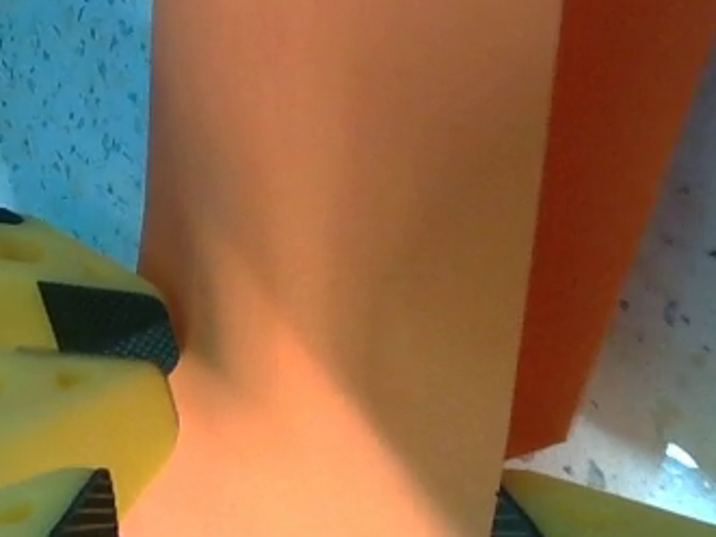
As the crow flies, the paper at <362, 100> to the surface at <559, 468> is 5.4 cm.
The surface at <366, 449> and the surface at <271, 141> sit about 4.7 cm from each other.
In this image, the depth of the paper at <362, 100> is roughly 10.8 cm.
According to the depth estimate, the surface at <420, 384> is 11.3 cm from the camera.
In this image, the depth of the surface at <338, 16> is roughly 10.8 cm.
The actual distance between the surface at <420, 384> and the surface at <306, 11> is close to 5.2 cm.
